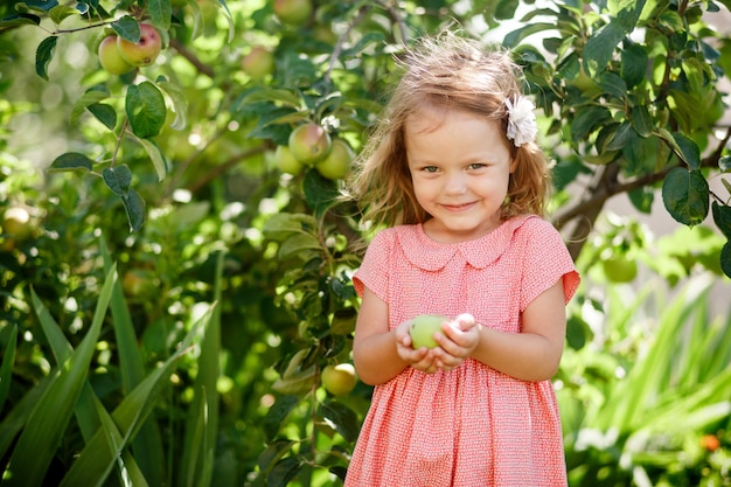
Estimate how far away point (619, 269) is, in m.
2.133
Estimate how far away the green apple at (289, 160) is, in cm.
168.2
